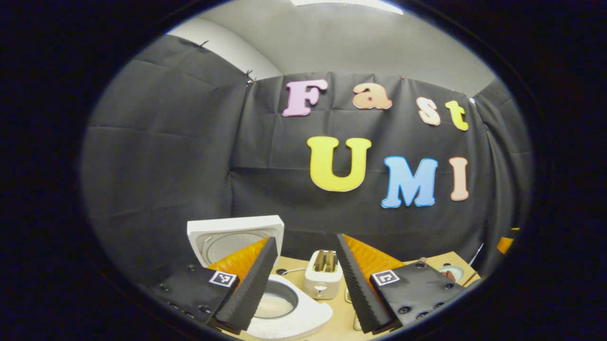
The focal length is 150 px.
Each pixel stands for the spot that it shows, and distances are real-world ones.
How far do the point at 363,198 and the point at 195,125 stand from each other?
3.487ft

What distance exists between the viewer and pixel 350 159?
0.84m

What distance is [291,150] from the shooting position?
90.5cm

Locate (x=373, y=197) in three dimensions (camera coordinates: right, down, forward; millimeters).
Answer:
(394, 155, 789)

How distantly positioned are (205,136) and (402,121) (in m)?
1.20

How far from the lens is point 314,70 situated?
81.74 inches

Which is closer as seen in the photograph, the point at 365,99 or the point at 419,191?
the point at 419,191

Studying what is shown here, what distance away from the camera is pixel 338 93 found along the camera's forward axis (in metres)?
0.87

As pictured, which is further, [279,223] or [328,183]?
[328,183]

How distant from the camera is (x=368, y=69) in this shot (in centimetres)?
169.7

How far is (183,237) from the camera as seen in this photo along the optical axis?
548 mm

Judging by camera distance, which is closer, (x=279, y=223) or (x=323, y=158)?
(x=279, y=223)

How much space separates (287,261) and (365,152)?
86.7 centimetres

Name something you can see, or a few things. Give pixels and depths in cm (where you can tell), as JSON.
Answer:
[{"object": "white toaster", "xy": [323, 279], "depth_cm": 39.2}, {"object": "wooden table", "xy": [339, 318]}, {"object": "white rice cooker", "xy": [289, 312]}]

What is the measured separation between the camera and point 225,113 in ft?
2.79

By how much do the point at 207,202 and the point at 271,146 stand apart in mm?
564

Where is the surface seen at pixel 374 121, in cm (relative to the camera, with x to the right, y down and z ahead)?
(43.3, -36.4, 80.5)

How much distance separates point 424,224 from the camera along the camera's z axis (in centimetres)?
66.2
